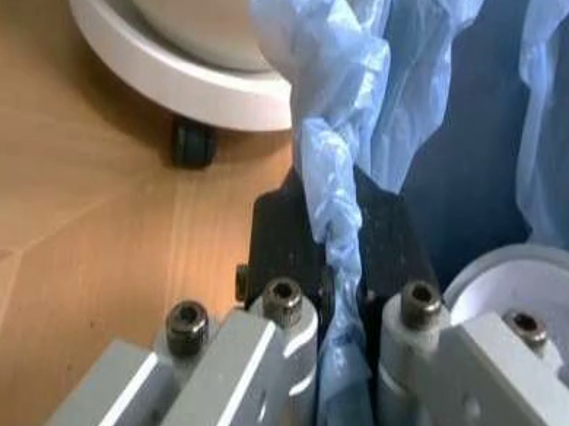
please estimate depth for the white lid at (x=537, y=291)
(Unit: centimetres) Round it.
Approximately 21 centimetres.
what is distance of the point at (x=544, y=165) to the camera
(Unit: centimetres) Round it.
Approximately 21 centimetres.
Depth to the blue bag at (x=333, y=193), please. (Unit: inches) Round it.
Approximately 4 inches.
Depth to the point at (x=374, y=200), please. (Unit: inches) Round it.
Approximately 5 inches.
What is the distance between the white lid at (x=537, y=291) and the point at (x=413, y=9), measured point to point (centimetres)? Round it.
Approximately 14 centimetres.
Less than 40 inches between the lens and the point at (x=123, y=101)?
Yes.
